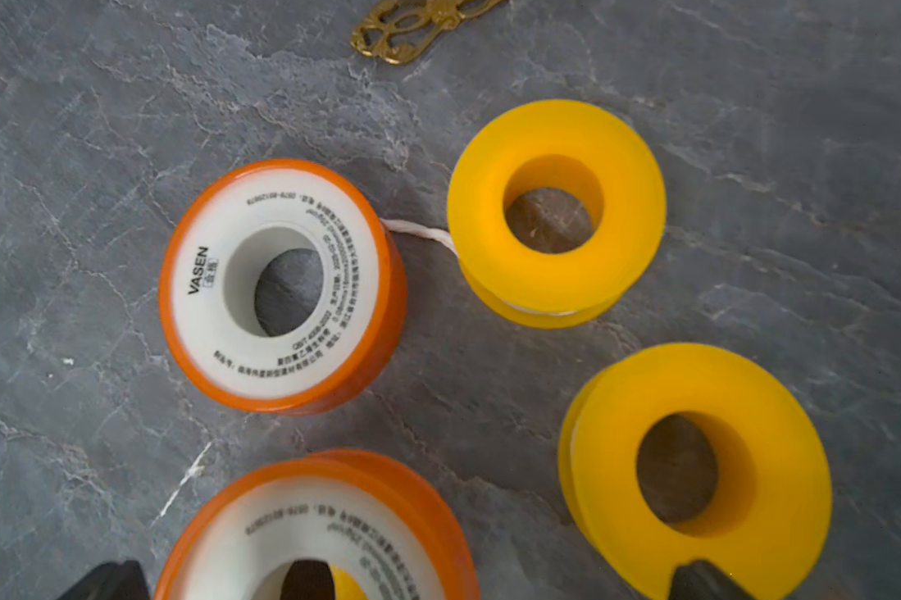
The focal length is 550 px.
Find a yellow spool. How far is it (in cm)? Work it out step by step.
Position in the image: (555, 146)
Opposite edges: (474, 290), (633, 131)
Size in pixels = √((633 − 474)² + (290 − 131)²) = 225 px
Actual size ≈ 6.0 cm
Distance from the camera = focal length × actual size / size in pixels = 550 × 6.0 / 225 = 14.7 cm
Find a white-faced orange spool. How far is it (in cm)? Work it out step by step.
Position in the image: (276, 207)
Opposite edges: (282, 160), (282, 412)
Size in pixels = 412 − 160 = 252 px
Actual size ≈ 6.9 cm
Distance from the camera = focal length × actual size / size in pixels = 550 × 6.9 / 252 = 15.1 cm
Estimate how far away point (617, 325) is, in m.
0.165
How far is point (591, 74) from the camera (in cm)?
18.3
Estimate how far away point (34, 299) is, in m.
0.199
